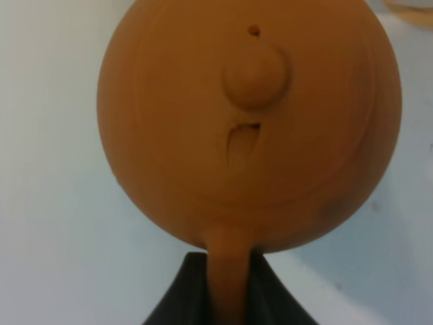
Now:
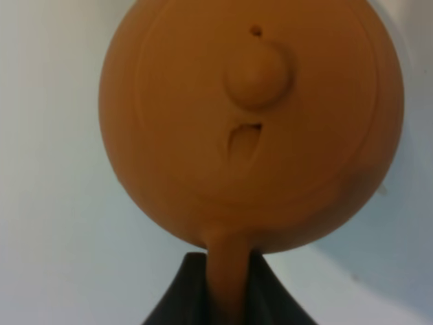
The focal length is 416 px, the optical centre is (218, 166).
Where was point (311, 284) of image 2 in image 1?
[290, 284]
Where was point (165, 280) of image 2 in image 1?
[145, 270]
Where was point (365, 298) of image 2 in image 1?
[340, 301]
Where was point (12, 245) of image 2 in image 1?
out of view
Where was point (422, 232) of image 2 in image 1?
[402, 243]
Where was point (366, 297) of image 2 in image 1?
[342, 300]
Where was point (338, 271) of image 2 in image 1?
[318, 274]
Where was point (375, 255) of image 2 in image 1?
[356, 261]
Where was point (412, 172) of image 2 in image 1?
[401, 188]
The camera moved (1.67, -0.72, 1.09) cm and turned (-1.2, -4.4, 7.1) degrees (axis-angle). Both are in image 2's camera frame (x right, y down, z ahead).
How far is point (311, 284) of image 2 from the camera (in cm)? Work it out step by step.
Same point in image 1: (290, 284)
Lens distortion: small
Without the rotation = (290, 284) rotated by (1.2, 4.4, -7.1) degrees = (337, 265)
Disparity in x = 337 − 311 = 26 px
Pixels from centre = 337 − 218 = 119 px
Depth = (focal length × move right − pixels from centre × move ahead) ÷ disparity = (416 × 1.67 − 119 × 1.09) ÷ 26 = (694.72 − 129.71) ÷ 26 = 565.01 ÷ 26 = 21.7 cm
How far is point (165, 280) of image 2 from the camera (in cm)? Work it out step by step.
Same point in image 1: (145, 270)
Lens distortion: small
Without the rotation = (145, 270) rotated by (1.2, 4.4, -7.1) degrees = (190, 266)
Disparity in x = 190 − 165 = 25 px
Pixels from centre = 190 − 218 = -28 px
Depth = (focal length × move right − pixels from centre × move ahead) ÷ disparity = (416 × 1.67 − (-28) × 1.09) ÷ 25 = (694.72 − (-30.52)) ÷ 25 = 725.24 ÷ 25 = 29.0 cm
